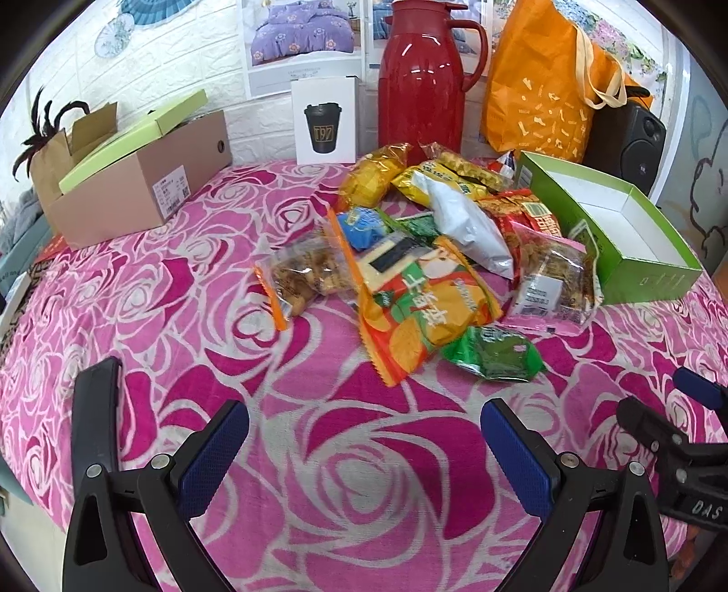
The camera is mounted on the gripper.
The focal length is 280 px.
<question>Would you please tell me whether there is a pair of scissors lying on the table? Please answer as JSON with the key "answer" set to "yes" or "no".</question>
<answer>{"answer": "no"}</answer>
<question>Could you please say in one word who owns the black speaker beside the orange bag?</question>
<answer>Unknown</answer>
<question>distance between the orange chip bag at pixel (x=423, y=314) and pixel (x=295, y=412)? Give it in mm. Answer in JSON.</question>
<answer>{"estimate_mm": 97}</answer>
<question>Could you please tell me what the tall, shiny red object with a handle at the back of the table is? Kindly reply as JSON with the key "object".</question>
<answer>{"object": "jug"}</answer>
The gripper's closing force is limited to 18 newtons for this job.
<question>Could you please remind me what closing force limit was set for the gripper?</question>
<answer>18 newtons</answer>
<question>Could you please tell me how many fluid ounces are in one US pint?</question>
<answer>16 fluid ounces</answer>
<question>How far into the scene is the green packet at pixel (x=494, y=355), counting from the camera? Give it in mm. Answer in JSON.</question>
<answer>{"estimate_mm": 151}</answer>
